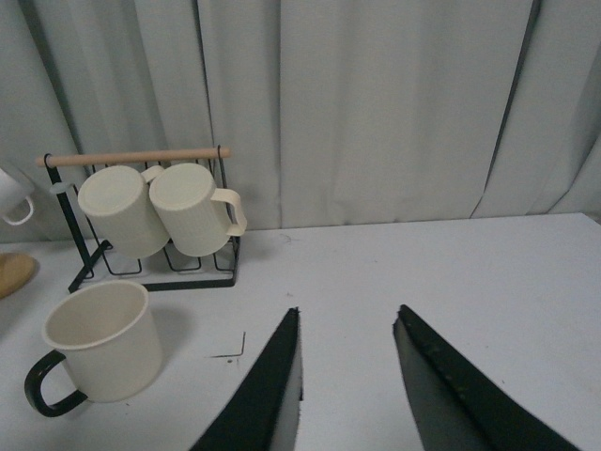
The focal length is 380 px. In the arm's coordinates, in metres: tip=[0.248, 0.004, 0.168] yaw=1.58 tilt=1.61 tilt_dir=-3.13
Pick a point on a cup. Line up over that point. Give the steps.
Cup: at (103, 349)
Going straight down, the gripper lands: below the image
Offset right in the image ~ -0.182 m
Offset up in the image ~ 0.153 m
Image right, in the arm's axes = (cos(yaw), sin(yaw)) = (cos(1.58), sin(1.58)) = (-0.009, 1.000)
Image up, in the arm's axes = (-sin(yaw), cos(yaw)) = (-1.000, -0.009)
Move = offset right * image right + offset up * image up = -0.182 * (-0.009, 1.000) + 0.153 * (-1.000, -0.009) = (-0.151, -0.183) m
Goal = tip + move = (0.248, 0.004) + (-0.151, -0.183) = (0.097, -0.179) m
Distance to move = sqrt((-0.151)**2 + (-0.183)**2) = 0.237 m
Lined up already (within 0.02 m)? 0.237 >= 0.02, so no
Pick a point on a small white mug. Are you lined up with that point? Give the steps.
Small white mug: at (114, 199)
Going straight down, the gripper lands: below the image
Offset right in the image ~ -0.216 m
Offset up in the image ~ 0.295 m
Image right, in the arm's axes = (cos(yaw), sin(yaw)) = (cos(1.58), sin(1.58)) = (-0.009, 1.000)
Image up, in the arm's axes = (-sin(yaw), cos(yaw)) = (-1.000, -0.009)
Move = offset right * image right + offset up * image up = -0.216 * (-0.009, 1.000) + 0.295 * (-1.000, -0.009) = (-0.293, -0.219) m
Goal = tip + move = (0.248, 0.004) + (-0.293, -0.219) = (-0.045, -0.215) m
Distance to move = sqrt((-0.293)**2 + (-0.219)**2) = 0.366 m
Lined up (within 0.02 m)? 0.366 >= 0.02, so no
